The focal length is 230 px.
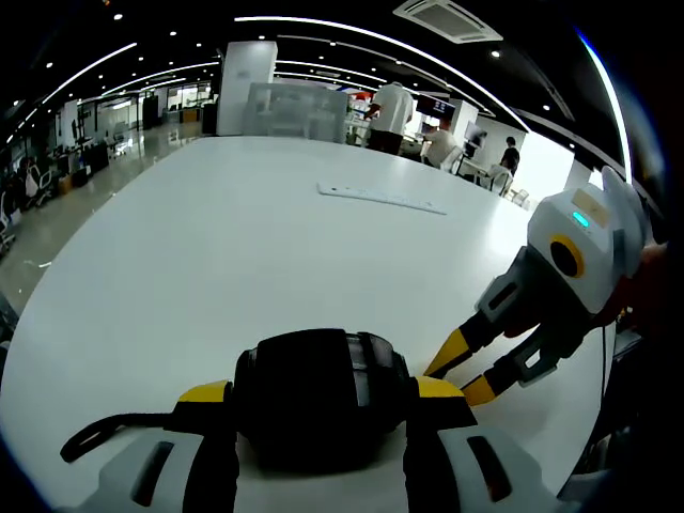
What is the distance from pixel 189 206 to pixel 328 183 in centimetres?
24.5

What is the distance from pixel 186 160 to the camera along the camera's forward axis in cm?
45.2

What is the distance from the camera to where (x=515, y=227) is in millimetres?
503

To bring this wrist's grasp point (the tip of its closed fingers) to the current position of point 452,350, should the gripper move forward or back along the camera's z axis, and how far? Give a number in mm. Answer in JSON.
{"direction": "forward", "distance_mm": 33}

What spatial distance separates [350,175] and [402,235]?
233 millimetres

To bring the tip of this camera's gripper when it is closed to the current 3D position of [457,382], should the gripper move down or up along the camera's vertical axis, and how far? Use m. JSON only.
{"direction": "down", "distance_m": 0.036}

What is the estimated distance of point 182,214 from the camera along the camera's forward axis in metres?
0.259

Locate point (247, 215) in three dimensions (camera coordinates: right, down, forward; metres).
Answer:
(-0.107, -0.070, 0.275)

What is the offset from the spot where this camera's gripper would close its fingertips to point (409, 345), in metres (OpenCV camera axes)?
(0.062, 0.005, 0.058)

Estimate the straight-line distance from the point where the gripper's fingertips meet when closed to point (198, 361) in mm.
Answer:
99

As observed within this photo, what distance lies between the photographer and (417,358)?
0.164 metres

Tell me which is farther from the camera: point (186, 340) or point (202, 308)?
point (202, 308)

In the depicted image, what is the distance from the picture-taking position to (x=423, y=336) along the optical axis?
0.596 ft

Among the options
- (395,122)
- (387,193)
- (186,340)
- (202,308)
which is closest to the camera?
(186,340)

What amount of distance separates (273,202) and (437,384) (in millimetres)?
301

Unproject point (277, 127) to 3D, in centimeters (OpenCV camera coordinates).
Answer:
(-26.3, -70.5, 94.9)

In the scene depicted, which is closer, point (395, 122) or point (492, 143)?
point (395, 122)

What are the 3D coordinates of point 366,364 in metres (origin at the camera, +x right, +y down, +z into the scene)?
(0.013, 0.034, 0.076)

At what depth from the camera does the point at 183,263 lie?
197 mm

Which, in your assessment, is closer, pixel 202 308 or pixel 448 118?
pixel 202 308

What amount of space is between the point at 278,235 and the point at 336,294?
0.102 metres

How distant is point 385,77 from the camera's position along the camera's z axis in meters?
3.763

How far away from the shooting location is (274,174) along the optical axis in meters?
0.394

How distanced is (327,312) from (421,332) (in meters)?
0.085

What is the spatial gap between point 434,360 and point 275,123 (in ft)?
3.848

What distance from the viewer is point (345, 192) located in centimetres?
37.5

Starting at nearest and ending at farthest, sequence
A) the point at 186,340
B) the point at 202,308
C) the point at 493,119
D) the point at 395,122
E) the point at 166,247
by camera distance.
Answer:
the point at 186,340, the point at 202,308, the point at 166,247, the point at 395,122, the point at 493,119
